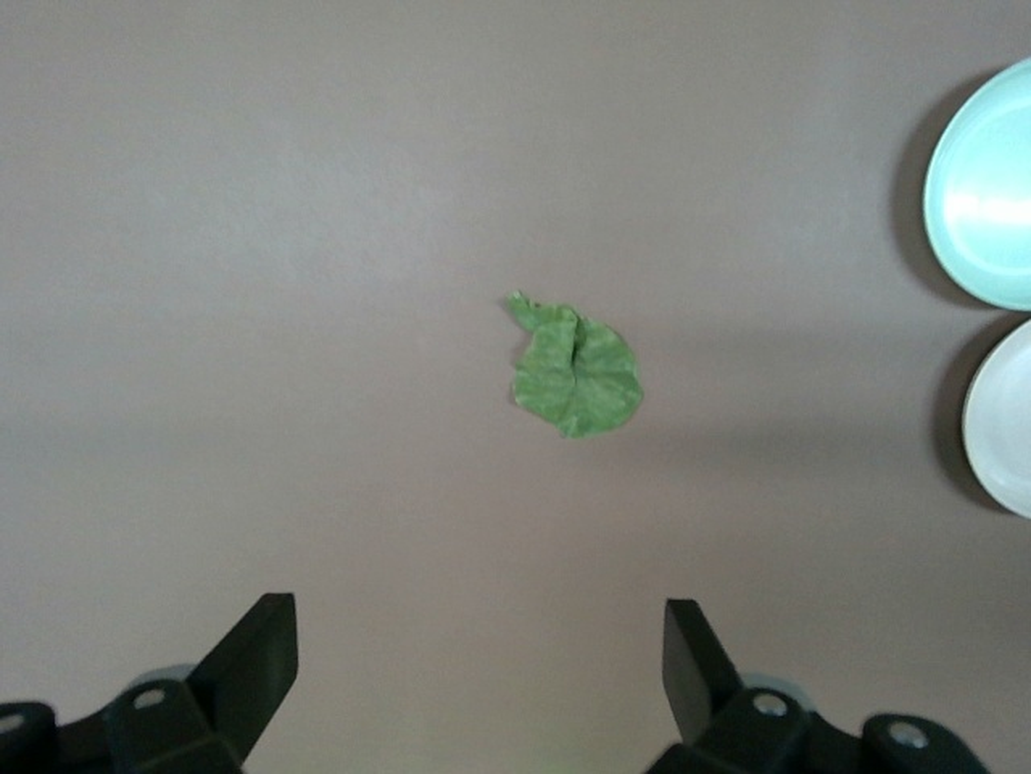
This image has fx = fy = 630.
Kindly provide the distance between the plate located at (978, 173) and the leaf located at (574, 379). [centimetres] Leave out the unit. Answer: 37.8
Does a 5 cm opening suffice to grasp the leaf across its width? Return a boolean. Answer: false
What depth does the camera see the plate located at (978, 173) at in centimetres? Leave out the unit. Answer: 51.6
